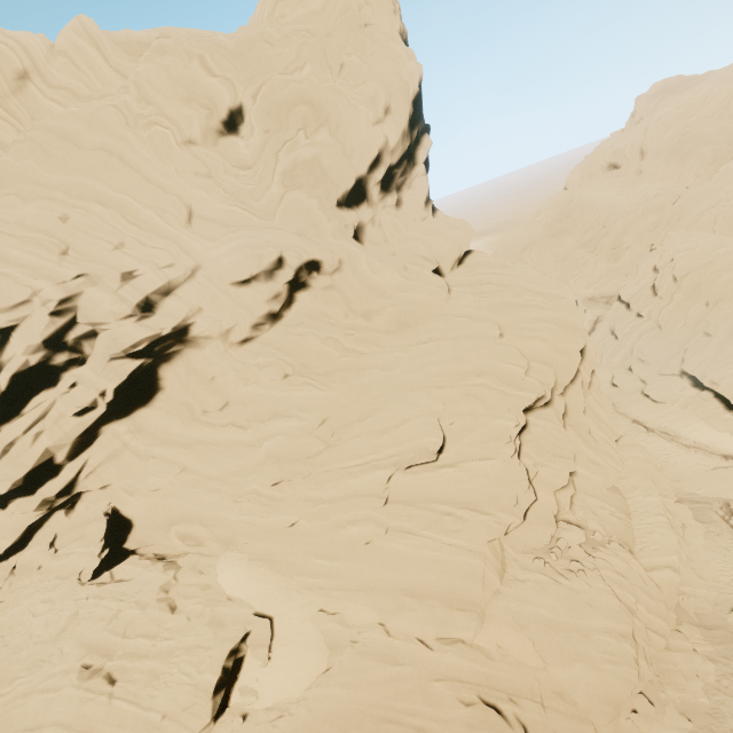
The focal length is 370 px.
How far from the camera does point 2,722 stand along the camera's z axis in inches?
563

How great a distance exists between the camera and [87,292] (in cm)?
1836

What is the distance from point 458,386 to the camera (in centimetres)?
2069

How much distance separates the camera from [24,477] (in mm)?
18594

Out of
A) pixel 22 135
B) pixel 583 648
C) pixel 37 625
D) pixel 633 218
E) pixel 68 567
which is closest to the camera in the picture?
pixel 583 648

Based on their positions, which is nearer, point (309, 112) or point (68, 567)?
point (68, 567)

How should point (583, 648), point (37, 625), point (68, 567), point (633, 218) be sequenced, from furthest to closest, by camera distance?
point (633, 218)
point (68, 567)
point (37, 625)
point (583, 648)

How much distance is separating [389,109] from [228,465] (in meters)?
24.7

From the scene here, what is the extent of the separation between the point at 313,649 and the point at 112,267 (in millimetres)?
20812

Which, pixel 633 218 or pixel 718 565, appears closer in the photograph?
pixel 718 565

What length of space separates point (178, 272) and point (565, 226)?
74.7 metres

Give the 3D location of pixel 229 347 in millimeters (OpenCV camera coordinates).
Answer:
(-8467, -1169, 22672)

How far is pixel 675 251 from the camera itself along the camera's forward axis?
43.2 metres

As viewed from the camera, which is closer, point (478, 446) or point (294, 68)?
point (478, 446)

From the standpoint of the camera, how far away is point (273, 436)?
20.8 m

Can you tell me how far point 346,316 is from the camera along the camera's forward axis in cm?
2484

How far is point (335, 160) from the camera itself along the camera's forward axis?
23.0 metres

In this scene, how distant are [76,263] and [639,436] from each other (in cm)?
4592

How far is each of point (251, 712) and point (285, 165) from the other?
1094 inches

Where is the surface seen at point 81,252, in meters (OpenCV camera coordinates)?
(-14.96, -5.99, 19.27)

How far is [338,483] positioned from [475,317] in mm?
13457

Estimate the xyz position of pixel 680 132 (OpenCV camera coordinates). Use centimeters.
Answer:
(5780, -4306, 6738)

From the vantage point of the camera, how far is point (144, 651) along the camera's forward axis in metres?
15.5
